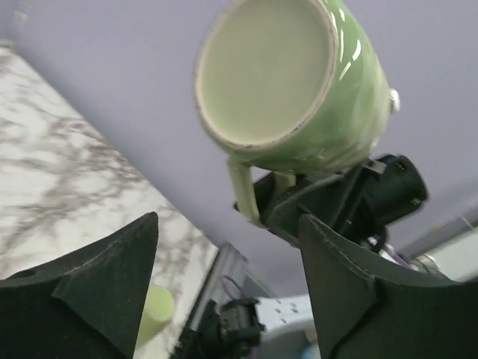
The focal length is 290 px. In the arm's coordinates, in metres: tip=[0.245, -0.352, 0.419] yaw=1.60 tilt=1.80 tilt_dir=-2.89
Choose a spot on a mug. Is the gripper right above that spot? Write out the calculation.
Mug: pixel (294, 96)
Spot straight below the gripper: (228, 220)
Error right in the image ≈ -0.023 m (measured in the arm's xy plane; from this camera angle, the point appears right of the landing spot)
Error up in the image ≈ 0.000 m
Image right, in the arm's axes = (cos(yaw), sin(yaw)) = (cos(1.60), sin(1.60)) = (-0.029, 1.000)
Image up, in the arm's axes = (-sin(yaw), cos(yaw)) = (-1.000, -0.029)
Move = error right × image right + error up × image up = -0.023 × (-0.029, 1.000) + 0.000 × (-1.000, -0.029) = (0.001, -0.023) m
Target = tip + move = (0.245, -0.352) + (0.001, -0.023) = (0.246, -0.375) m
Length of the move = √(0.001² + (-0.023)²) = 0.023 m
Lined up (within 0.02 m)? 0.023 ≥ 0.02, so no
